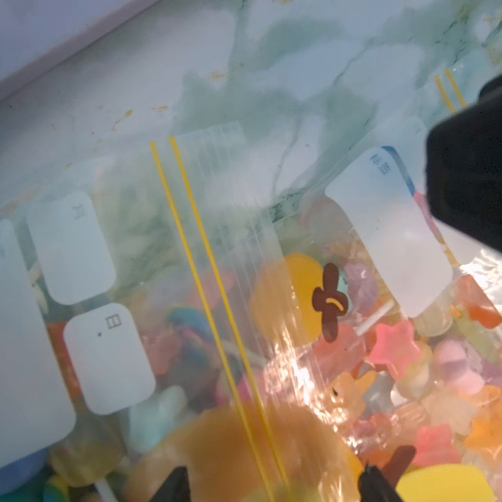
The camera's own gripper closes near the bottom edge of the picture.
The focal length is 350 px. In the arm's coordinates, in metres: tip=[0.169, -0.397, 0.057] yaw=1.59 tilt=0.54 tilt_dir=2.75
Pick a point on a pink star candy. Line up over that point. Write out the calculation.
Pink star candy: pixel (395, 352)
Where the gripper would land: (243, 427)
Error right in the image: about 0.057 m
Error up in the image: about 0.029 m
Image right, in the arm's axes = (cos(yaw), sin(yaw)) = (cos(1.59), sin(1.59)) = (-0.019, 1.000)
Image up, in the arm's axes = (-sin(yaw), cos(yaw)) = (-1.000, -0.019)
Move = error right * image right + error up * image up = 0.057 * (-0.019, 1.000) + 0.029 * (-1.000, -0.019) = (-0.030, 0.056) m
Target = tip + move = (0.169, -0.397) + (-0.030, 0.056) = (0.139, -0.341) m
Distance to move = sqrt((-0.030)^2 + 0.056^2) = 0.064 m
Already lined up (within 0.02 m)? 0.064 >= 0.02, so no
